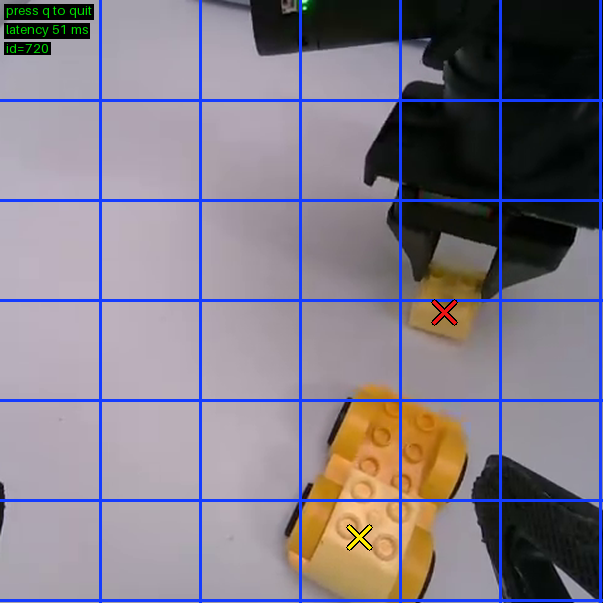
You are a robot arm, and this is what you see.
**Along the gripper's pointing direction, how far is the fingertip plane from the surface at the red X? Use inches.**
6.7 inches

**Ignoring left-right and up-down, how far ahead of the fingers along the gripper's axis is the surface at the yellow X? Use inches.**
2.6 inches

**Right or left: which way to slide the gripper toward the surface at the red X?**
right

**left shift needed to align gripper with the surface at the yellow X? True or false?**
false

